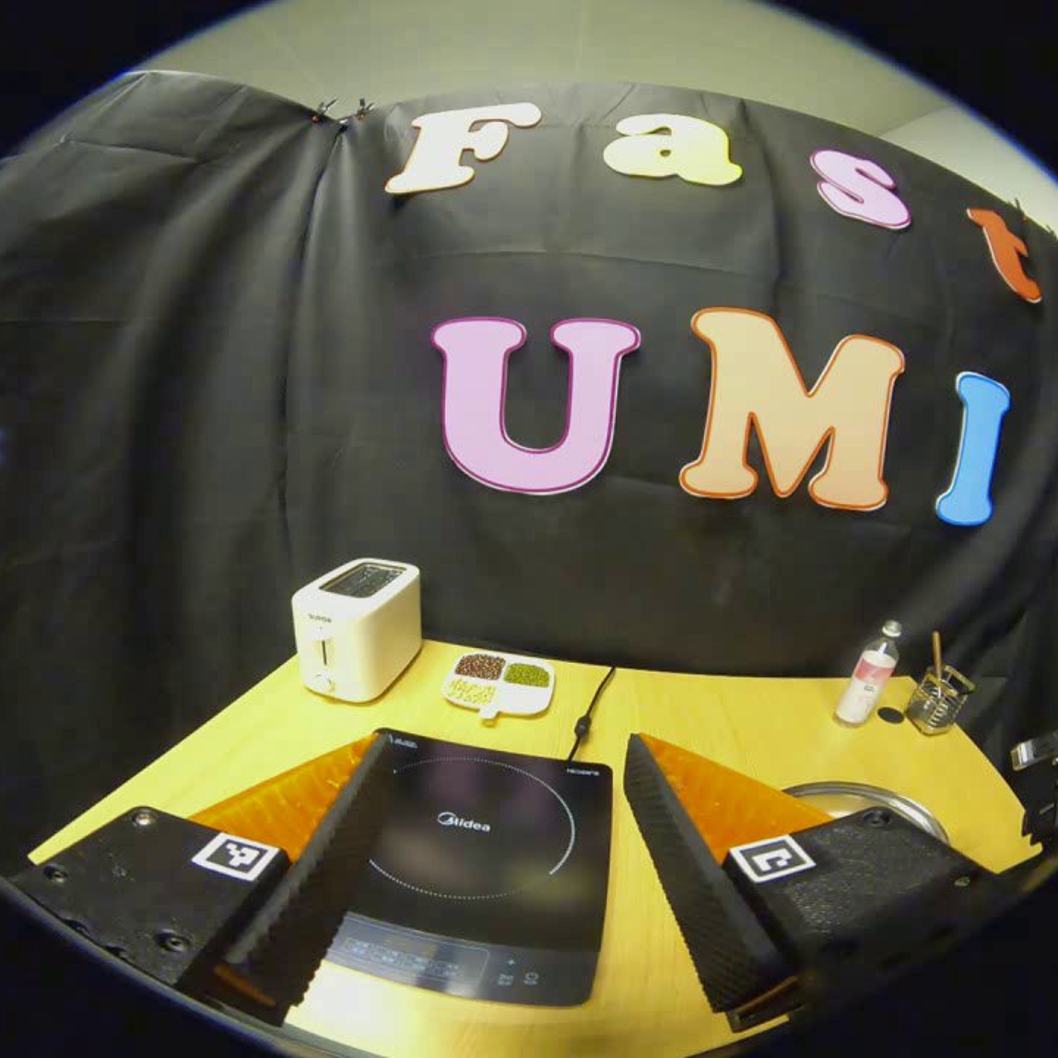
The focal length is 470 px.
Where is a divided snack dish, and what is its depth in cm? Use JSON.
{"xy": [497, 685], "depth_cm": 62.8}
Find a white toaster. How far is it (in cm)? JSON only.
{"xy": [354, 628], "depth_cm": 52.1}
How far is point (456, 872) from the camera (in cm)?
28.2
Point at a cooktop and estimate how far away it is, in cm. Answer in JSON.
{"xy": [475, 858], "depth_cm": 29.9}
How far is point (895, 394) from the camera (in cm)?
50.2
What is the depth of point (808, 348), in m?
0.522
